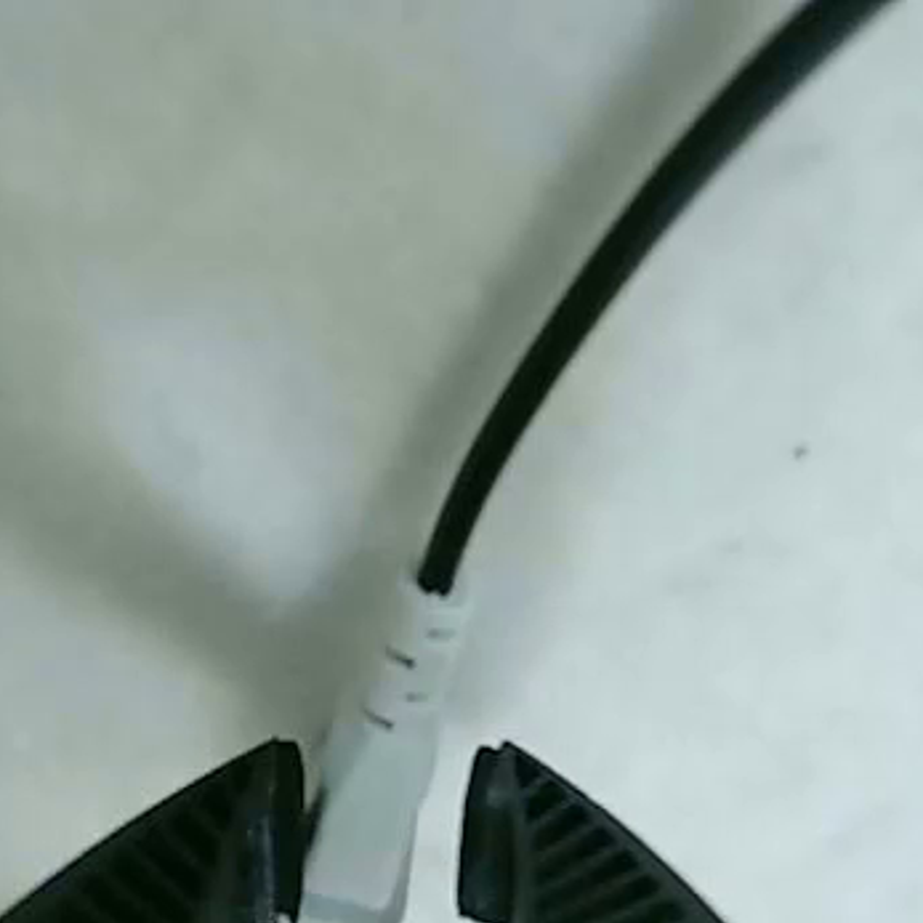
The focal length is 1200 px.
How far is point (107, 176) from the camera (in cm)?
9.1
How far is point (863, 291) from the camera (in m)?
0.091
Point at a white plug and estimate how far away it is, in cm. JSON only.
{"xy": [381, 746], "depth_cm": 12.1}
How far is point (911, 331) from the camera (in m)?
0.092
